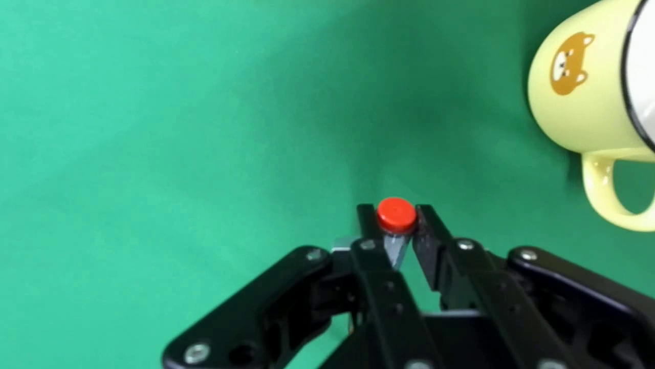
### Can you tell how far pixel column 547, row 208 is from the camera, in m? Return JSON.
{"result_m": 0.238}

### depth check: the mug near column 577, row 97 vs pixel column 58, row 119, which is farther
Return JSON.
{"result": "pixel column 58, row 119"}

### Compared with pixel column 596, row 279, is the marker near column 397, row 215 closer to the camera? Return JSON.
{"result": false}

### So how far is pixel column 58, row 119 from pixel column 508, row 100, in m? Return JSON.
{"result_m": 0.272}

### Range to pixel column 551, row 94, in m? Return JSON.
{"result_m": 0.201}

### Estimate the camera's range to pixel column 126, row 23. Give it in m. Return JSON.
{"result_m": 0.219}

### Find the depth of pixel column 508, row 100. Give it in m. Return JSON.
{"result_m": 0.228}

